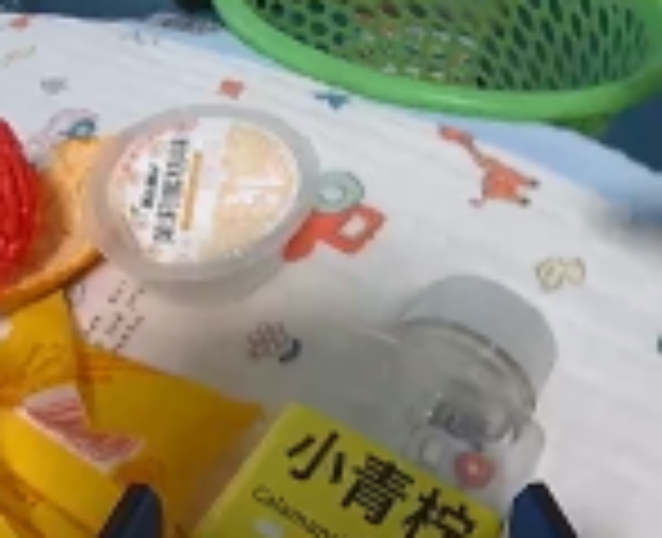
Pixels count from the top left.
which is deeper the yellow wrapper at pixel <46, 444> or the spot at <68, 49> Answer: The spot at <68, 49>
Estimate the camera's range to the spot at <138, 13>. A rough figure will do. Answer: 90 centimetres
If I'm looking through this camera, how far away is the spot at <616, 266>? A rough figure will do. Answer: 20 centimetres
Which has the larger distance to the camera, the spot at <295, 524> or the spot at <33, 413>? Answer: The spot at <33, 413>
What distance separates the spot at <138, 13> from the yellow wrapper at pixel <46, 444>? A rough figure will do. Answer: 91 centimetres
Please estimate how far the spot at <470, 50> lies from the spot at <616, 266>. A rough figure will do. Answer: 34 centimetres
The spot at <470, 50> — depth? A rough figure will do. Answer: 49 centimetres
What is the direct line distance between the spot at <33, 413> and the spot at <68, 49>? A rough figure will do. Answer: 22 centimetres
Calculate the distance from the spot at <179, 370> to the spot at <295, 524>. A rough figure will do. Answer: 8 centimetres
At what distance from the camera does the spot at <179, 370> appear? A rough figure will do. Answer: 18 centimetres
